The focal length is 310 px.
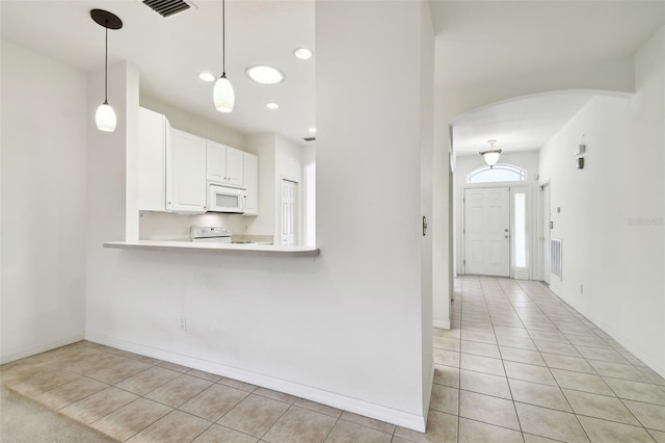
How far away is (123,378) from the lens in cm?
240

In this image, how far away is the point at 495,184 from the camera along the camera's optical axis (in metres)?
6.93

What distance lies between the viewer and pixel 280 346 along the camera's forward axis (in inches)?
85.8

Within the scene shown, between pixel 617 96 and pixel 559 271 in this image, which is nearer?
pixel 617 96

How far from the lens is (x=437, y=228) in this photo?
355cm

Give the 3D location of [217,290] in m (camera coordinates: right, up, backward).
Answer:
(-0.89, -0.54, -2.40)

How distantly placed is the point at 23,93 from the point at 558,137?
23.0 feet

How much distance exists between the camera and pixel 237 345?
7.69 ft

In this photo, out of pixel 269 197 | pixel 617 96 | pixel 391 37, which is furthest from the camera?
pixel 269 197

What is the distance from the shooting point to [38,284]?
9.58 ft

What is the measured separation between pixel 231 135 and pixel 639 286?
5560 mm

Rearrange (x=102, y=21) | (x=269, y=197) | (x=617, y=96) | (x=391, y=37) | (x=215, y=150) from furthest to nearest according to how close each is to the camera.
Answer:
(x=269, y=197) → (x=215, y=150) → (x=617, y=96) → (x=102, y=21) → (x=391, y=37)

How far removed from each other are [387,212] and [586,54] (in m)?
2.62

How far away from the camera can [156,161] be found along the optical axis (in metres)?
3.44

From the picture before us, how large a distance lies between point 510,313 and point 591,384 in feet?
6.17

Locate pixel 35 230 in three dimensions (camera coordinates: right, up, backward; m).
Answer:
(-2.78, -0.08, -2.90)

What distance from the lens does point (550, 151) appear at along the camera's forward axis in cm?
563

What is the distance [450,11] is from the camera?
2240 millimetres

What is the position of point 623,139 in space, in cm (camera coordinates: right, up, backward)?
(293, 82, -310)

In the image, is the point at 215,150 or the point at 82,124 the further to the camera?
the point at 215,150

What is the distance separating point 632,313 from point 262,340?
3394 mm

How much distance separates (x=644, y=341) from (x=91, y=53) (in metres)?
5.63
